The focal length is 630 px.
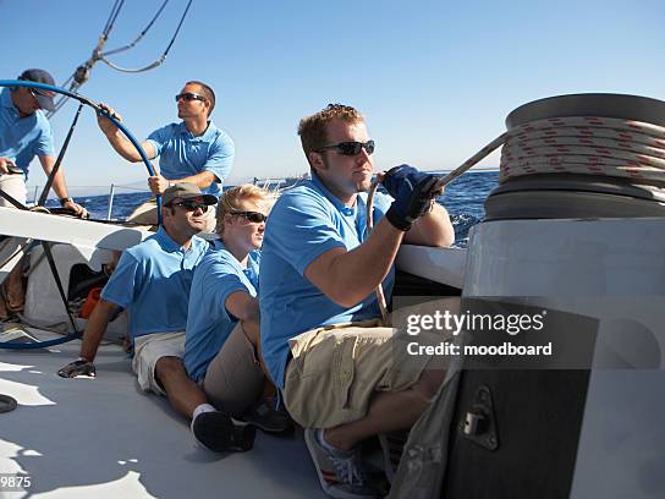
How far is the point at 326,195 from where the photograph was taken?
1725mm

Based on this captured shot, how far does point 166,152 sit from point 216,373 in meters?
2.20

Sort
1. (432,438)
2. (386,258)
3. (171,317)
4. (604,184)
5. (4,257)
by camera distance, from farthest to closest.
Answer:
(4,257) > (171,317) > (386,258) > (432,438) > (604,184)

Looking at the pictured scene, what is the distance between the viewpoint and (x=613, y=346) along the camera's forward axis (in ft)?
2.59

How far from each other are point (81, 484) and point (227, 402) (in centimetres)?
56

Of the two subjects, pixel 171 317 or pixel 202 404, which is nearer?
pixel 202 404

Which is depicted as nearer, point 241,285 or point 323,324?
point 323,324

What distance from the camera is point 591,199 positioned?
0.87 m

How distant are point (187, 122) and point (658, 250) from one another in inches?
132

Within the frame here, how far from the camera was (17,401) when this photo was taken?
201 centimetres

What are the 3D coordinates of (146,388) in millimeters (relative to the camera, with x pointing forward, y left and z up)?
(2240, 668, -497)

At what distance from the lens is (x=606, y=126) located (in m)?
0.89

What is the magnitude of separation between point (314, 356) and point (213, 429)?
1.32 feet

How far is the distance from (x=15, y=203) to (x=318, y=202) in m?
2.18

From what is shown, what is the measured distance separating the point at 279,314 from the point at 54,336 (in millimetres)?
2083

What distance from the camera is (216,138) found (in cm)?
387

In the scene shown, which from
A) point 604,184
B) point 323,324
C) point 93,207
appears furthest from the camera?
point 93,207

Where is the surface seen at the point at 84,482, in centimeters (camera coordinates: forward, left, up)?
(148, 59, -55)

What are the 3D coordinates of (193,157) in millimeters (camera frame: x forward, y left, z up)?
(3826, 849, 564)

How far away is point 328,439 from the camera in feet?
4.92

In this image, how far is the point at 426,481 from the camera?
1.04 m

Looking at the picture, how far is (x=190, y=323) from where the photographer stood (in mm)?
2197

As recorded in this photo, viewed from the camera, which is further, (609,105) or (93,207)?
(93,207)
